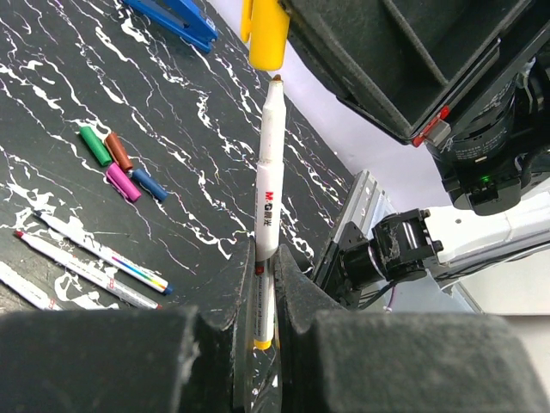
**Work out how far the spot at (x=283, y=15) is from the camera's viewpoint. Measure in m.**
0.093 meters

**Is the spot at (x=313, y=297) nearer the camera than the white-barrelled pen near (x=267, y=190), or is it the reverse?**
the spot at (x=313, y=297)

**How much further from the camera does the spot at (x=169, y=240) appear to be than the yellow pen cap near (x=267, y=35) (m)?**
0.257 meters

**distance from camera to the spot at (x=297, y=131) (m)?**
0.635 meters

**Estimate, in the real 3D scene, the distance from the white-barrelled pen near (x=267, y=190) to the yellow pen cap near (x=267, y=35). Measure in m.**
0.052 meters

